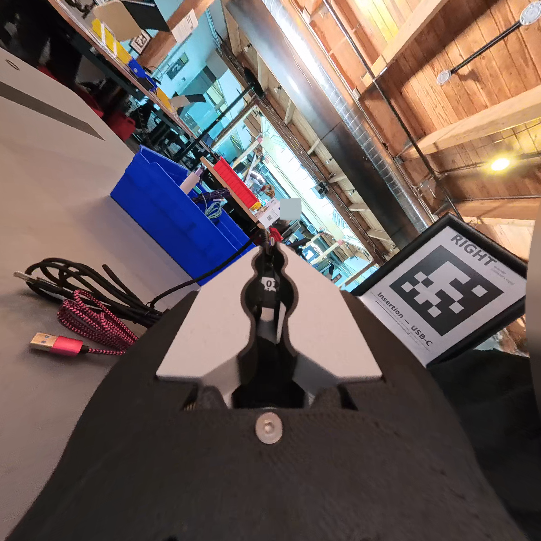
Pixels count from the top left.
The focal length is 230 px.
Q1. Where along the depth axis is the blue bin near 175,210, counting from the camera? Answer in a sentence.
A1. The range from the camera to the blue bin near 175,210 is 38.6 cm.

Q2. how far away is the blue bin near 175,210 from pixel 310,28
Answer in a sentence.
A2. A string stretched from pixel 310,28 to the blue bin near 175,210 would measure 427.8 cm.

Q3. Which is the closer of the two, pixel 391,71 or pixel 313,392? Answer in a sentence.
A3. Measured from the camera, the closer of pixel 391,71 and pixel 313,392 is pixel 313,392.

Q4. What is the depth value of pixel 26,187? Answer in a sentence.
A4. Relative to the camera, pixel 26,187 sits at a depth of 25.7 cm.

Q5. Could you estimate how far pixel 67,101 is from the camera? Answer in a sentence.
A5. Looking through the camera, pixel 67,101 is about 52.7 cm away.

